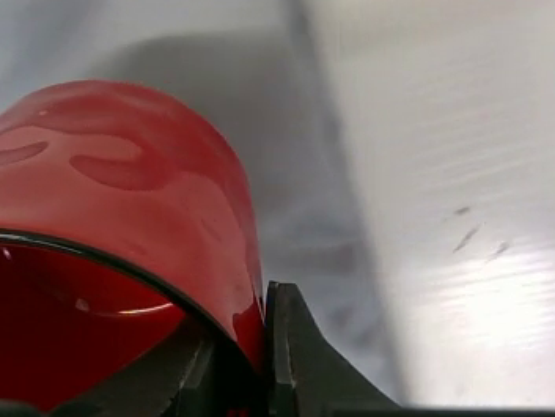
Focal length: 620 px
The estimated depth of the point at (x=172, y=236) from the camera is 4.5 inches.
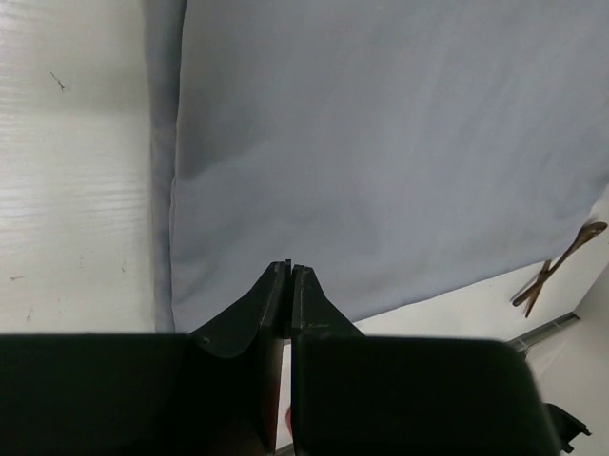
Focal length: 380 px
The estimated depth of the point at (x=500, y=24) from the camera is 9.1 inches.
